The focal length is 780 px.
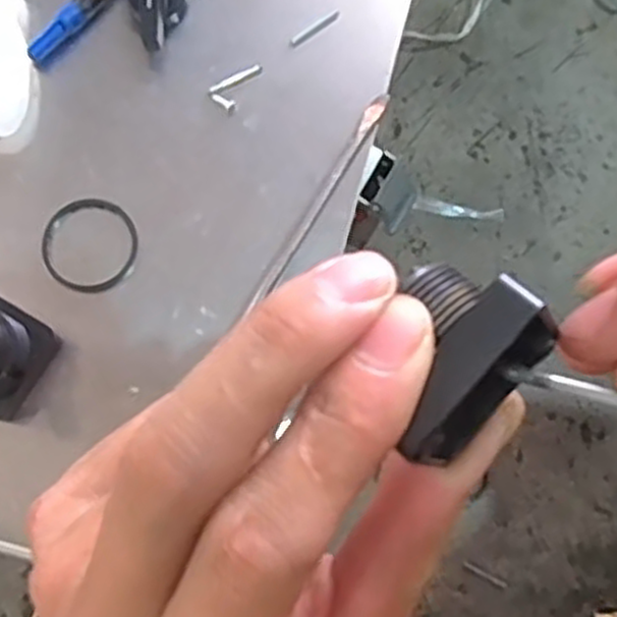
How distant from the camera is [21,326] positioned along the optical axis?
0.830 ft

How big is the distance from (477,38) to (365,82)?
1.542 ft

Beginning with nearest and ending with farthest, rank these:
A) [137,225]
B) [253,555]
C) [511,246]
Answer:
1. [253,555]
2. [137,225]
3. [511,246]

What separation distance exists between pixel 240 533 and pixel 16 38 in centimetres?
23.5

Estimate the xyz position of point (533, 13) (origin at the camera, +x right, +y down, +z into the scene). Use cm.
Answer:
(21.1, -27.8, 74.0)

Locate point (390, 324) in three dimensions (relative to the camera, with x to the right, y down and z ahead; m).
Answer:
(0.014, 0.003, 0.134)

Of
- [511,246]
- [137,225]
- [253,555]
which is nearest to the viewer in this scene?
[253,555]

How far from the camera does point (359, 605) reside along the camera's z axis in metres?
0.165

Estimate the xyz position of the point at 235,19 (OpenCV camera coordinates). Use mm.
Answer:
(-29, -115, 306)

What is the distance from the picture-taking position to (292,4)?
12.20 inches

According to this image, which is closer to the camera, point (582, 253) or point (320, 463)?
point (320, 463)

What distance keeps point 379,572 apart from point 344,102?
0.632 feet

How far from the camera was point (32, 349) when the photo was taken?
254 millimetres

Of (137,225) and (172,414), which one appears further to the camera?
(137,225)

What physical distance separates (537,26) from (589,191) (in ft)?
0.549

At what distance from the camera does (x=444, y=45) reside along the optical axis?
2.354ft

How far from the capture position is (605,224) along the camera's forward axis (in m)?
0.699

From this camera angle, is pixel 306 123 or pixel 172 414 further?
pixel 306 123

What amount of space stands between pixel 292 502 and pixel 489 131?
638mm

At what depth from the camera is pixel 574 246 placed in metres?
0.692

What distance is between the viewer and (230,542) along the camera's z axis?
12.2cm

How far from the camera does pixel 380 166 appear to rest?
1.976ft

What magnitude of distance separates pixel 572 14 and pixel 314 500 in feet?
2.411
